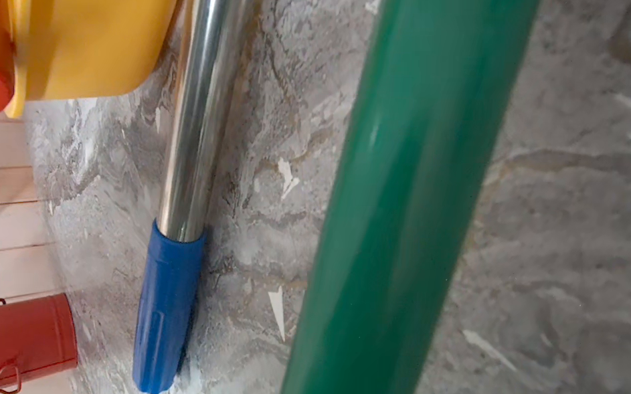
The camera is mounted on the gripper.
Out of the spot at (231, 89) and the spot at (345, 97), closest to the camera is the spot at (345, 97).
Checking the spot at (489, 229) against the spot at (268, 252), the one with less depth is the spot at (489, 229).
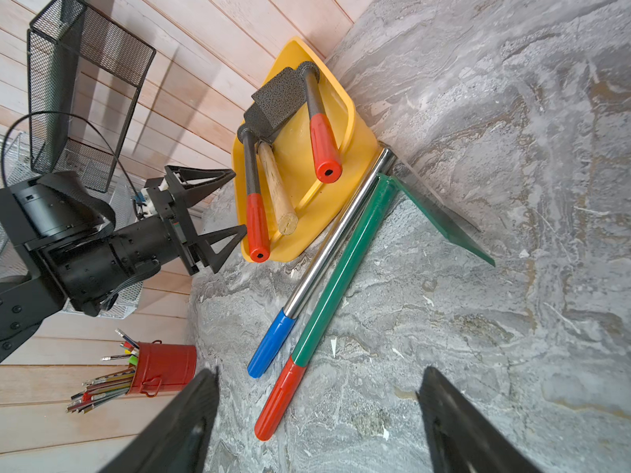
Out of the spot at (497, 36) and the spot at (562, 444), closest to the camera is the spot at (562, 444).
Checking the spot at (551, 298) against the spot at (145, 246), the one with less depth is the spot at (551, 298).
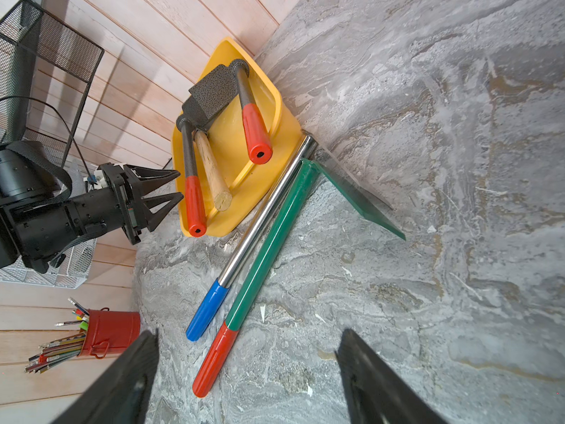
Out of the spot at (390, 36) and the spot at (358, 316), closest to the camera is the spot at (358, 316).
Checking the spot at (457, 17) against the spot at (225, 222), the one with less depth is the spot at (457, 17).
